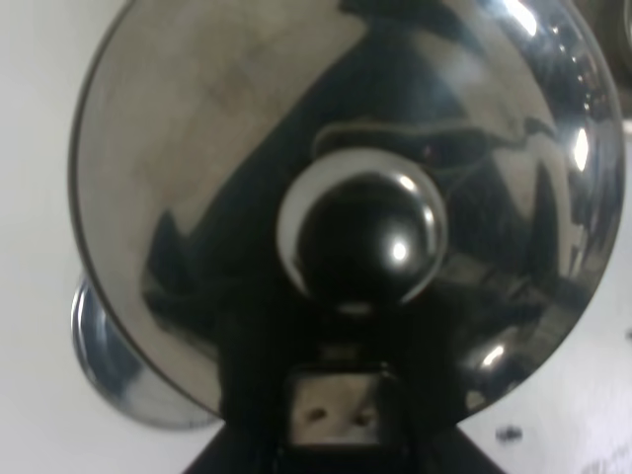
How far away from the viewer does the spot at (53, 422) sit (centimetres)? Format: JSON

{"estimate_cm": 31}

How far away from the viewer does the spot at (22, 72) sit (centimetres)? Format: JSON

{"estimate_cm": 28}

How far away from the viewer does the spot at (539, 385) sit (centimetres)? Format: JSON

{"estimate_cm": 26}

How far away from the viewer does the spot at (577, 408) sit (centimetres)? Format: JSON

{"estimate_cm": 25}

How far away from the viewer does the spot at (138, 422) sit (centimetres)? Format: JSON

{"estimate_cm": 30}

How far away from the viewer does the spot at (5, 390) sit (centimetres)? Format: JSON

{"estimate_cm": 31}

